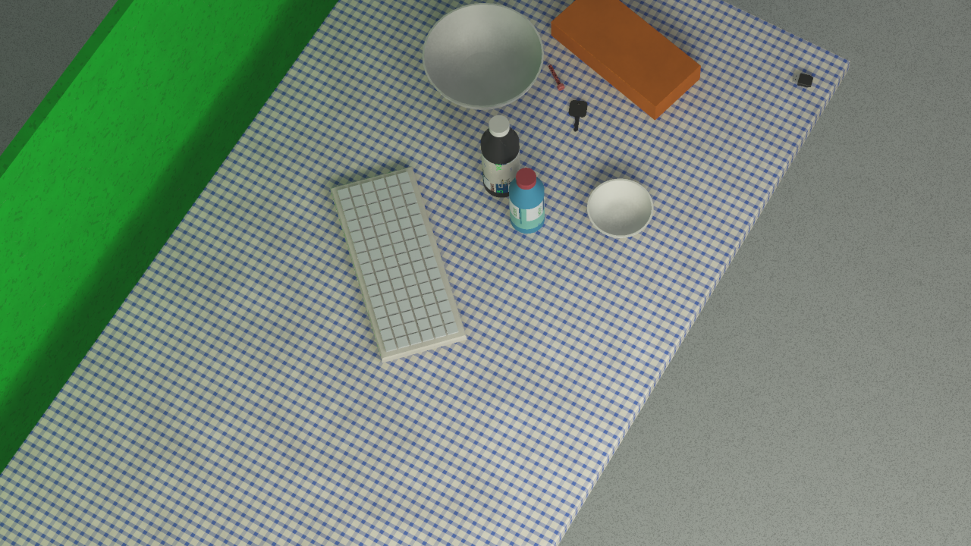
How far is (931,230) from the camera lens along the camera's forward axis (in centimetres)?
477.4

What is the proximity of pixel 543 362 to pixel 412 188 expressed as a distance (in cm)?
34.8

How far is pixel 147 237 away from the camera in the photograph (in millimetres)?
4254

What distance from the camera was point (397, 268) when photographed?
13.226 feet

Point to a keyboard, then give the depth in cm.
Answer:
(397,265), 403.8 cm

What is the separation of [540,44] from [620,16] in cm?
14.0

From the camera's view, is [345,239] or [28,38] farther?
[28,38]

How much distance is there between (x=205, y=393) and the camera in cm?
396.8

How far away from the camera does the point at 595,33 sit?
4.175 metres

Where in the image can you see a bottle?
[499,156]

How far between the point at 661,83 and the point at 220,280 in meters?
0.740

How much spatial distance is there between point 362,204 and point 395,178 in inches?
2.58

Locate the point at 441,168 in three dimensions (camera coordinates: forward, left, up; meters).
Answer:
(4.124, 0.068, 0.160)

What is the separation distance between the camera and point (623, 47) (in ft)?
13.656

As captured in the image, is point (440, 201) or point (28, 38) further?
point (28, 38)

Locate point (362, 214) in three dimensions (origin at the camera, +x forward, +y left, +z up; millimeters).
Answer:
(4074, 187, 88)

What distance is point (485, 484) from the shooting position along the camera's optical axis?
12.765 feet

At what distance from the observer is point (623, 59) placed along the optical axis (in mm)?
4153

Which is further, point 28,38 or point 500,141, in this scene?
point 28,38
